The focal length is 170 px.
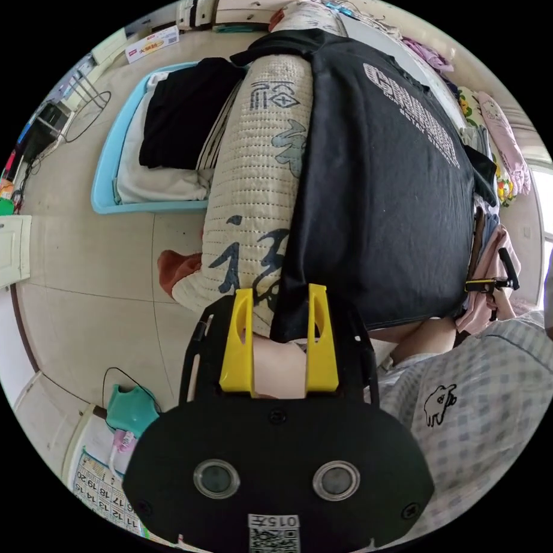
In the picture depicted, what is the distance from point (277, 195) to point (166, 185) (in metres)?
0.343

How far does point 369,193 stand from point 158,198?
1.315 ft

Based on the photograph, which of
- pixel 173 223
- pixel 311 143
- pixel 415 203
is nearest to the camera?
pixel 311 143

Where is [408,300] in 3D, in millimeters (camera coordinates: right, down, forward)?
(192, 33, 197)

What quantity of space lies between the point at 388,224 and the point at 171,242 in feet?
2.102

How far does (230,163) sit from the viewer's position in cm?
15.4

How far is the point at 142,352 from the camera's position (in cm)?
57.8

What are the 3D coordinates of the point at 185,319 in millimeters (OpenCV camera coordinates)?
(-366, 170, 603)

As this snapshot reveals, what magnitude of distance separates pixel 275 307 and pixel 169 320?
2.070 ft

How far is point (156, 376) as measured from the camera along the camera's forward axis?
616 millimetres

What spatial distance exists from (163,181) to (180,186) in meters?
0.055

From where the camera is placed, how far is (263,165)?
14.4 cm

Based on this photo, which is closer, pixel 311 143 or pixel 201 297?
pixel 311 143

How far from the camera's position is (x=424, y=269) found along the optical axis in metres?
0.197

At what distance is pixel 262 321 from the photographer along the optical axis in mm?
164

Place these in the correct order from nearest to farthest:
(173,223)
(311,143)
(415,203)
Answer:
(311,143) < (415,203) < (173,223)

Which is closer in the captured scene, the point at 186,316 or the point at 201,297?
the point at 201,297

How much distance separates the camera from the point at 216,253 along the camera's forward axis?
167 mm

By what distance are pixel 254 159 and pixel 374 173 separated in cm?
13.4

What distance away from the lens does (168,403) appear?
0.658 m

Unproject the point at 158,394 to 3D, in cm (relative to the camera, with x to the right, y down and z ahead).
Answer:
(-64.5, 62.0, 63.3)

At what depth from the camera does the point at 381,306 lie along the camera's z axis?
0.181 metres
